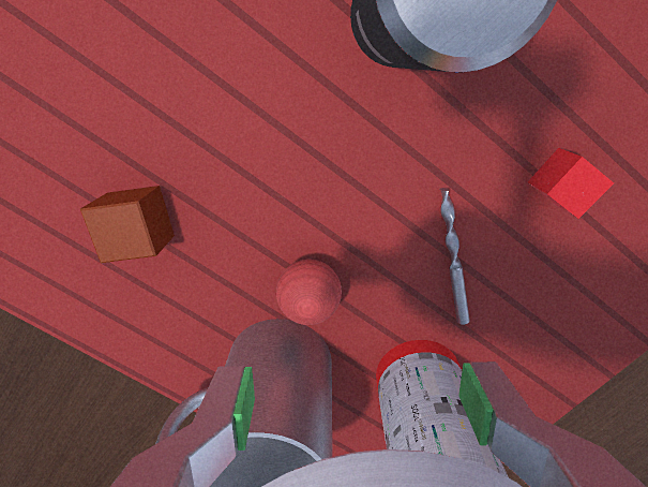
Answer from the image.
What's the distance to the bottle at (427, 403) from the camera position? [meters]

0.261 meters

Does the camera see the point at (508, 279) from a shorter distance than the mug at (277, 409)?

no

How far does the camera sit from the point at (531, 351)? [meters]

0.322 meters

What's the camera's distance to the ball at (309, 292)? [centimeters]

25.7 centimeters

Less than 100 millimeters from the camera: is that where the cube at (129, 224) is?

no

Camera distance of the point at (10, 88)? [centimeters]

25.2 centimeters

